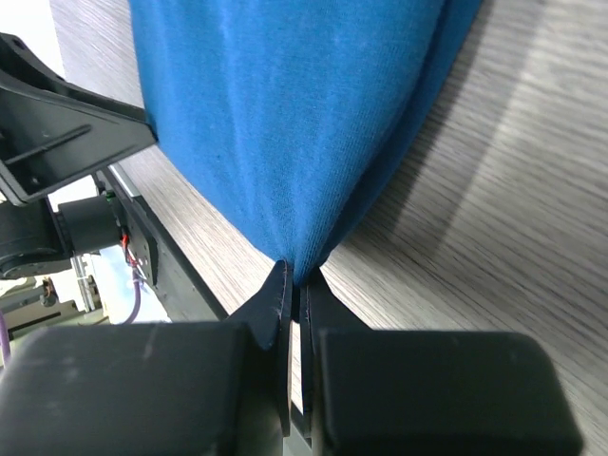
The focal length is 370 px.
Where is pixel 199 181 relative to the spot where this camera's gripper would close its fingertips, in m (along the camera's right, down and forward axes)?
(-0.054, -0.042, 0.049)

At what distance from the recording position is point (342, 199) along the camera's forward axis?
0.12 m

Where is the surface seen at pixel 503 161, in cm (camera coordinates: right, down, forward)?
(5.1, -1.7, 9.4)

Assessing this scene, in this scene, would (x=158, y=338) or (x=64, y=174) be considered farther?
(x=64, y=174)

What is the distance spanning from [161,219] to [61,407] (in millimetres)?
343

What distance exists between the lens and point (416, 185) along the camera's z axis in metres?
0.12

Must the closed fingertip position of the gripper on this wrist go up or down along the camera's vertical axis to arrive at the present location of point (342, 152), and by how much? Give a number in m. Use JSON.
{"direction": "up", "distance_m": 0.041}

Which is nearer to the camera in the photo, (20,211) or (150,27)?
(150,27)

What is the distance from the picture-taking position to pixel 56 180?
22.1cm

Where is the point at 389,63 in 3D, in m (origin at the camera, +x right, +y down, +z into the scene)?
(0.022, -0.043, 0.097)

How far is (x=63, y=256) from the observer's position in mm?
385

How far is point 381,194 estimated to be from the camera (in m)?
0.13

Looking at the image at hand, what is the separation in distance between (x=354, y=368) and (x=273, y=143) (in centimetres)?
11.9

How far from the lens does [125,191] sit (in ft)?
1.38

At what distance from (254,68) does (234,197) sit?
0.06m

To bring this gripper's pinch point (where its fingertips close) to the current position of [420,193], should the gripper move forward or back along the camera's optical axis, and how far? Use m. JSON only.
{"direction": "back", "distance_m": 0.032}

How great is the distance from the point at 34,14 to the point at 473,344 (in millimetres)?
705

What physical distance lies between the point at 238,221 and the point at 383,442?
15.3 centimetres

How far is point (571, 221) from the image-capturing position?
8.6 centimetres

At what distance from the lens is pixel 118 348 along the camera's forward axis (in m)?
0.03

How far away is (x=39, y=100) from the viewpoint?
0.20 metres

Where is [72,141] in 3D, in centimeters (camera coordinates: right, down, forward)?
(-13.6, -5.0, 21.5)

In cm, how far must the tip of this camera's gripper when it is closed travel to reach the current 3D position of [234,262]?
10.6

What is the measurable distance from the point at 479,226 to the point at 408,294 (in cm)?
3.9

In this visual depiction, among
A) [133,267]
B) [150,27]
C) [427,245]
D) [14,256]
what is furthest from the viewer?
[133,267]

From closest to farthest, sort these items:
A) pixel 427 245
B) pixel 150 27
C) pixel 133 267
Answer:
pixel 427 245 → pixel 150 27 → pixel 133 267

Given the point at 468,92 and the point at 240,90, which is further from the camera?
the point at 240,90
